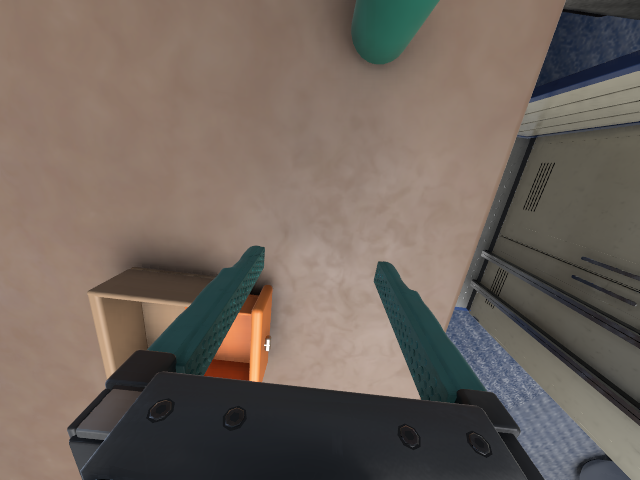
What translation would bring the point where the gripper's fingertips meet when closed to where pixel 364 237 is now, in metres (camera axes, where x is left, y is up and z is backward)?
(-0.052, 0.021, -0.102)

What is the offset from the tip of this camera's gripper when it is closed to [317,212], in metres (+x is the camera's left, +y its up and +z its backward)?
(0.003, 0.049, -0.094)

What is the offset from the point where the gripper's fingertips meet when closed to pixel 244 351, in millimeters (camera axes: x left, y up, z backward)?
(98, -126, -129)

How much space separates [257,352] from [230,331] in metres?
0.059

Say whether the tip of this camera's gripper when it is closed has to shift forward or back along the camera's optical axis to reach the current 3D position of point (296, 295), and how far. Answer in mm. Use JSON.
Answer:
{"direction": "forward", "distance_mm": 128}

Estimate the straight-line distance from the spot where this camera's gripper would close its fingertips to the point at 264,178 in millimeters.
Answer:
133

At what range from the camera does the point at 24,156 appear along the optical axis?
24.7cm

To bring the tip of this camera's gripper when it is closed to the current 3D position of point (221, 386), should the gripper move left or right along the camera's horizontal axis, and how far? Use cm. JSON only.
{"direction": "left", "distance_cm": 2.3}

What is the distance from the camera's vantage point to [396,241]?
271 millimetres

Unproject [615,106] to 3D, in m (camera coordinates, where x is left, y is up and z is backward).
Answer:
(-0.589, 0.266, -0.458)

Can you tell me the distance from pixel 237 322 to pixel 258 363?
56 millimetres

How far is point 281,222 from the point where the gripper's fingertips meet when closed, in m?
0.114

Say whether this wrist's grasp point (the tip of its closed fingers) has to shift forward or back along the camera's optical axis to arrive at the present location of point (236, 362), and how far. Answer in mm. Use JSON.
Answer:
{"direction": "forward", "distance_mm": 133}

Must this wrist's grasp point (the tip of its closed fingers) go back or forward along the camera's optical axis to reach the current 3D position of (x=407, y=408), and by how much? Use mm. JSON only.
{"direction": "back", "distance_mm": 113}

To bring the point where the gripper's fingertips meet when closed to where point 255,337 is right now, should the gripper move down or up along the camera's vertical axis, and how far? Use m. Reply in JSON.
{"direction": "down", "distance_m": 0.085}

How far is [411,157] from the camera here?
0.791ft

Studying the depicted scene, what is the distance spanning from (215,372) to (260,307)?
124 mm

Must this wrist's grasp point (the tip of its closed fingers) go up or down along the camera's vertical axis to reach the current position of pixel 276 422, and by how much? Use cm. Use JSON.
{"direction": "down", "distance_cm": 2.0}

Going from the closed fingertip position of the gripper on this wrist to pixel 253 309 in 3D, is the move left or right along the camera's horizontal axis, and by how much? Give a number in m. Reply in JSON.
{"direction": "left", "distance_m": 0.068}

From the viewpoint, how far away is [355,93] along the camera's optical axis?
0.733 ft
